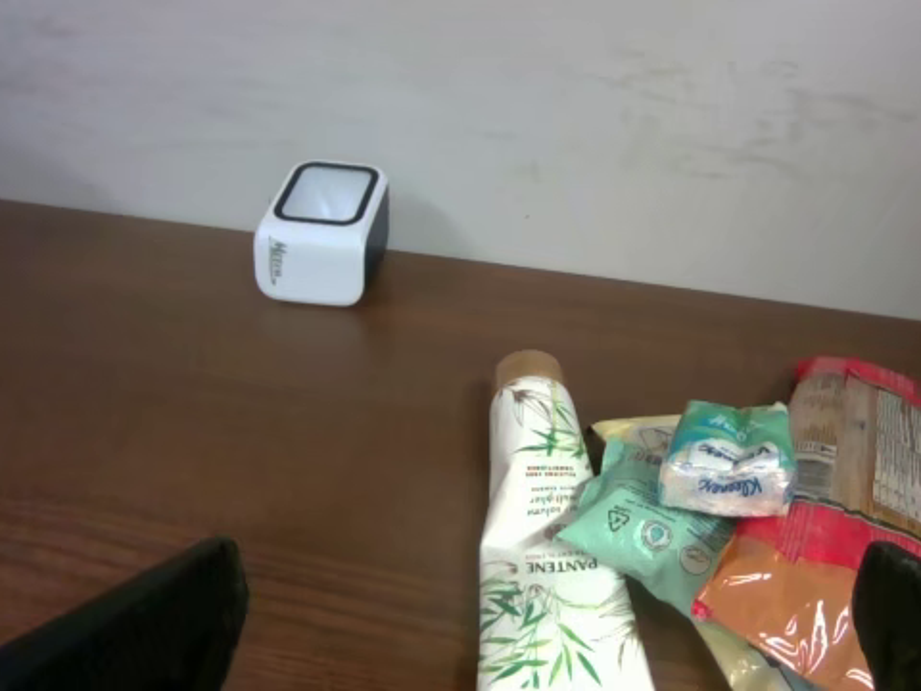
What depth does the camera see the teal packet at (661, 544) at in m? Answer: 0.258 m
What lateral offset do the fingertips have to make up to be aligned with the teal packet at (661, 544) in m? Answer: 0.047 m right
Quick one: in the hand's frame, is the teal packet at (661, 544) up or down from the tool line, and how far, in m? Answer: 0.112 m down
